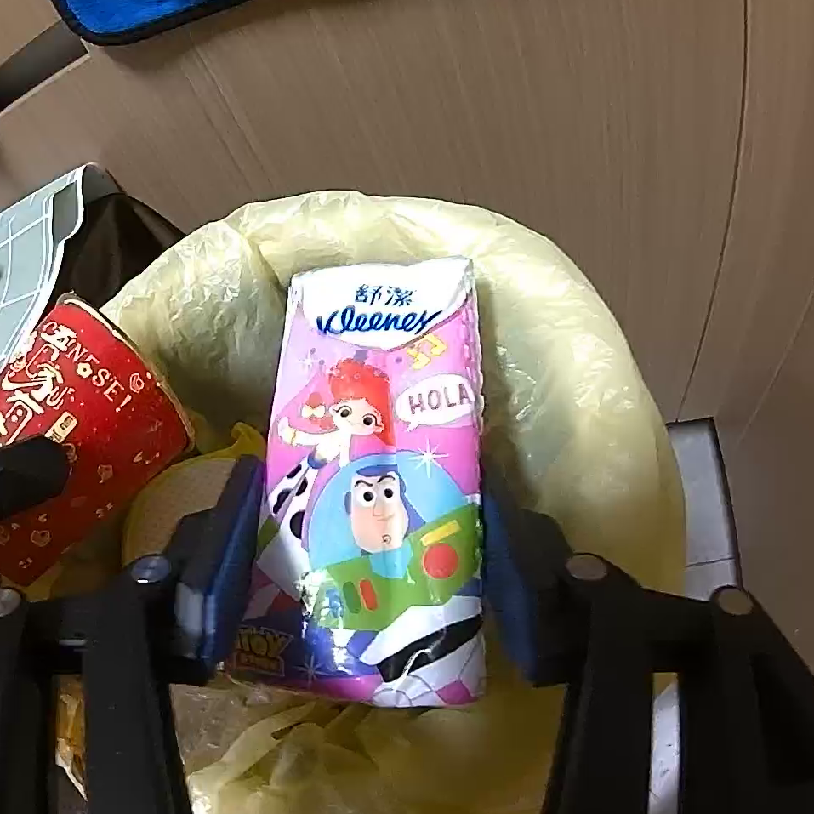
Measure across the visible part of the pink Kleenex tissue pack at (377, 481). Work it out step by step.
Physical span ≈ 4.3 cm
Endpoints: (267, 483), (479, 481)
Apparent span = √((479 − 267)² + (483 − 481)²) = 212 px
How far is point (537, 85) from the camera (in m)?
0.24
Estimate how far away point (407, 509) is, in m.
0.10
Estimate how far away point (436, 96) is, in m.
0.26
